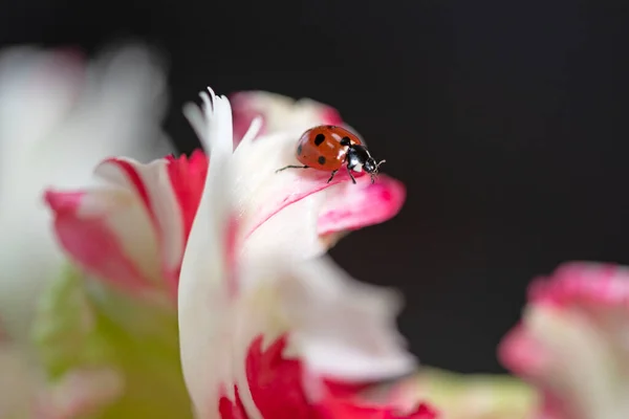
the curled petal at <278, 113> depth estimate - 113 mm
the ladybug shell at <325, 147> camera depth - 101 mm
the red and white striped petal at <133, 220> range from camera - 102 mm
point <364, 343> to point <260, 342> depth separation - 31 mm
